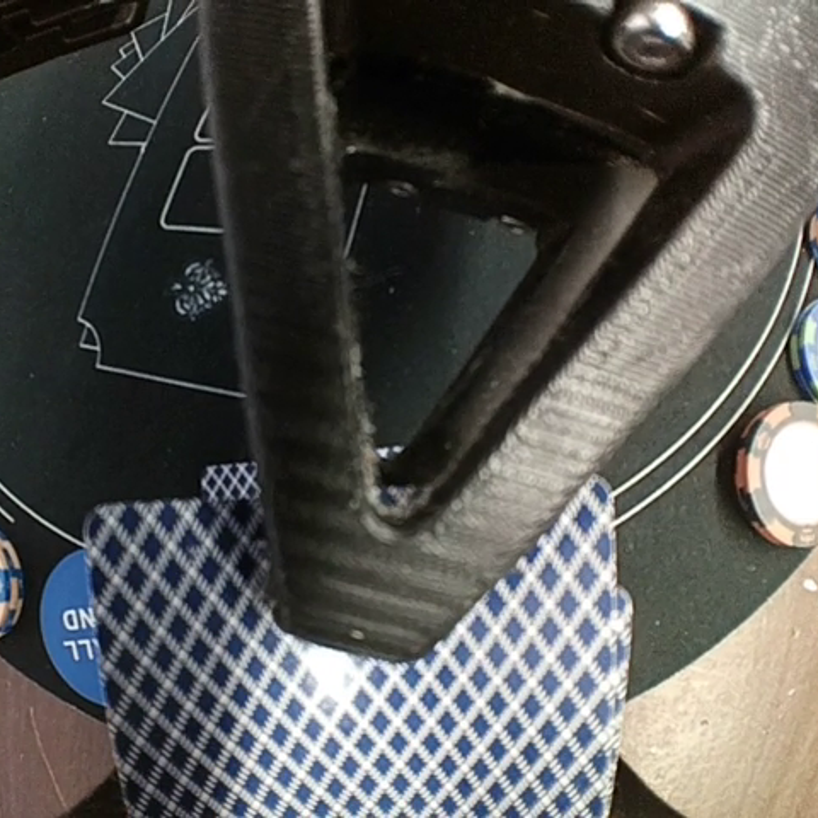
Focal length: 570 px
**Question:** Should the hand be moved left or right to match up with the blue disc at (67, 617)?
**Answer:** left

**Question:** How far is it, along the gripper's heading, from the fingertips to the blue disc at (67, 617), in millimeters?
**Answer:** 51

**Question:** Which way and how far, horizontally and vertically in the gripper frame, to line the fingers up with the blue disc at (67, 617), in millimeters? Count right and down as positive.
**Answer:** -93, 29

